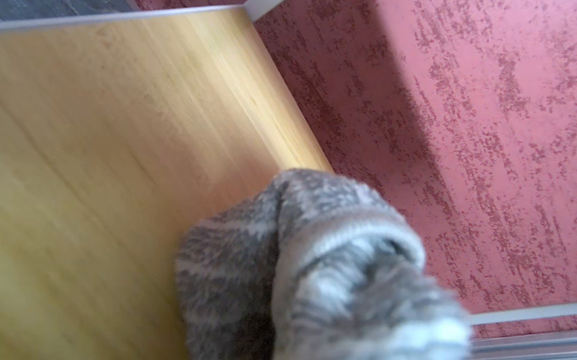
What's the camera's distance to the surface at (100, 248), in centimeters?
Roughly 7 centimeters from the viewpoint.
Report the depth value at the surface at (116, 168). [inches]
Its depth is about 3 inches.
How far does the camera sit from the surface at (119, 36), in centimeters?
I'd estimate 9 centimeters.
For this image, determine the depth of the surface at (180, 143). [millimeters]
102 millimeters, roughly.
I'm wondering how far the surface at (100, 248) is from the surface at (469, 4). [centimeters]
About 34 centimeters.
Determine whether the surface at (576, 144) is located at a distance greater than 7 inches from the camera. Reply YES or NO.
YES
